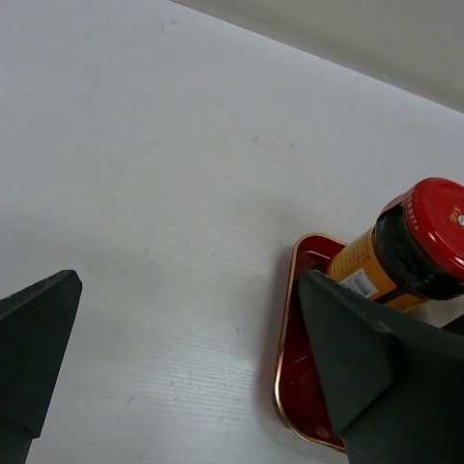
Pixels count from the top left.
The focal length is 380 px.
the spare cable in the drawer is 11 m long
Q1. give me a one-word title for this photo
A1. jar

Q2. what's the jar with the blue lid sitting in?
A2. the lid is red, not blue; it's in a red tray

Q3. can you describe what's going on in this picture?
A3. a gripper's dark fingers reach in from the bottom corners over a pale, lightly marked surface. on the right, a jar with a label leans in a shiny container with a gold-coloured rim. the rest of the surface is mostly empty.

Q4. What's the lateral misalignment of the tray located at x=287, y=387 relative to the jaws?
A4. Right 68 mm.

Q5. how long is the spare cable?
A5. the spare cable is 11 m long.

